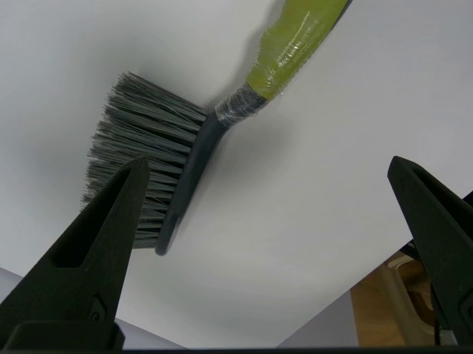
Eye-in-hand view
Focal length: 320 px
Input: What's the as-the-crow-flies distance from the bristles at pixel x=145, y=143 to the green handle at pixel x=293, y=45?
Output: 0.103 m.
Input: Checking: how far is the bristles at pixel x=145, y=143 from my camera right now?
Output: 0.198 m.
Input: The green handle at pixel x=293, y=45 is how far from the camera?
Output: 0.166 m.
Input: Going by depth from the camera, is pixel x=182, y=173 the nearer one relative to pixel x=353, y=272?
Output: Yes.
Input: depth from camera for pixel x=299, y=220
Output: 0.259 m.
